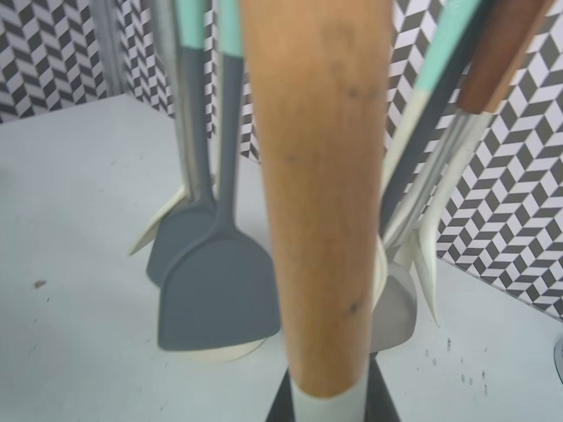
What's the depth of pixel 0,305 in this frame?
34.1 centimeters.

Measure pixel 92,263 to pixel 456,140, straight line.
42.6 centimeters.

For pixel 454,228 and pixel 22,98, whose distance to the camera is larger?
Pixel 22,98.

Estimate how far from the lens pixel 463,28 is.
14.7 centimeters.

Depth ordering question: pixel 456,140 in front of pixel 461,2 relative to the camera? (yes/no)
No.

What is the distance between the camera and pixel 92,263?
39.3 centimeters.

distance from pixel 22,98 to pixel 454,228?
83.5 centimeters.

How far apart are pixel 463,28 and pixel 0,305 in real space, point to point?
47.8 centimeters.

